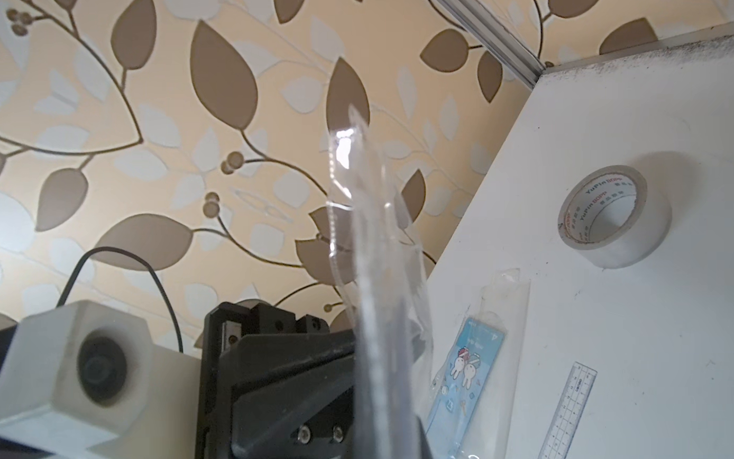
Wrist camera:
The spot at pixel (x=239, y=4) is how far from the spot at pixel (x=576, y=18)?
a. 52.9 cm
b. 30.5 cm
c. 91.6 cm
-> a. 52.9 cm
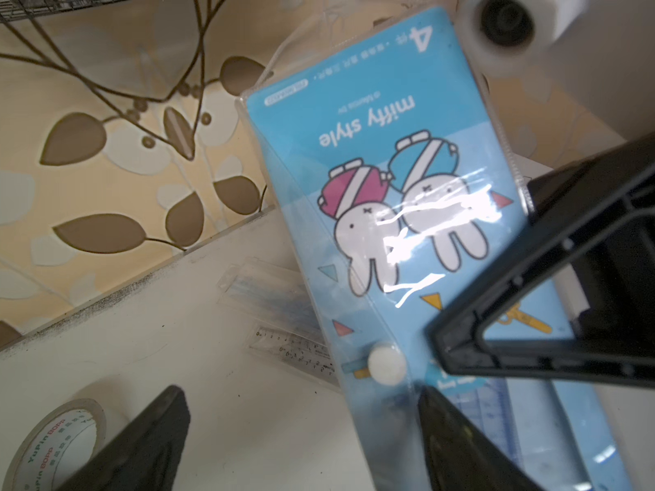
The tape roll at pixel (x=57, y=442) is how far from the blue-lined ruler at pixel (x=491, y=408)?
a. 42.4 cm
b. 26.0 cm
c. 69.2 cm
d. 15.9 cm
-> a. 42.4 cm
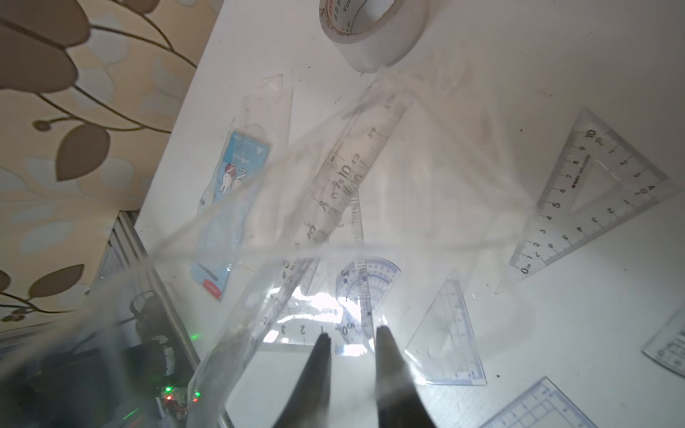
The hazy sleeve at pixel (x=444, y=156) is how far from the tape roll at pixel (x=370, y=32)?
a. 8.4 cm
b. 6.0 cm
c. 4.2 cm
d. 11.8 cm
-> d. 11.8 cm
